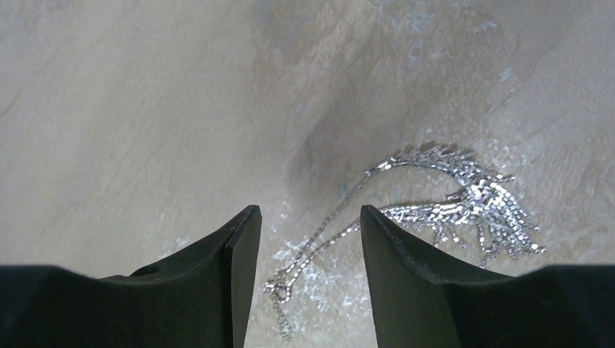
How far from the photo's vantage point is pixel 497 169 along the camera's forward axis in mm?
160

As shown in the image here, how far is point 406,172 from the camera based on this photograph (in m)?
0.168

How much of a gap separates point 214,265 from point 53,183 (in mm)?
193

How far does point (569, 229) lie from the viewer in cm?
16.0

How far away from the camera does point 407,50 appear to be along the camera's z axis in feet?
0.508

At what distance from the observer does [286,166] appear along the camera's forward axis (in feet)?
0.583

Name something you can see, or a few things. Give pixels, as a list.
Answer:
- glittery silver chain (434, 207)

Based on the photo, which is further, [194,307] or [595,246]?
[595,246]

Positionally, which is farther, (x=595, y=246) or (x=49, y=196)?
(x=49, y=196)

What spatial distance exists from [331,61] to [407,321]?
12.8 centimetres

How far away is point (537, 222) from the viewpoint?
0.532 ft

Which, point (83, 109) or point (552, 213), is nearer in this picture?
point (552, 213)

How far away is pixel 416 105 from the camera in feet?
0.524

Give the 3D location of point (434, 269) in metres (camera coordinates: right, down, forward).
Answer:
(0.028, 0.021, 0.074)

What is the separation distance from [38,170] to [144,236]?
84 millimetres

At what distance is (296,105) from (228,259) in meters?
0.101

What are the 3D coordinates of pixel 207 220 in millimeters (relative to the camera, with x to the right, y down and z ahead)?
(-65, 26, 193)

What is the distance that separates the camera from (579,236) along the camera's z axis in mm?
161
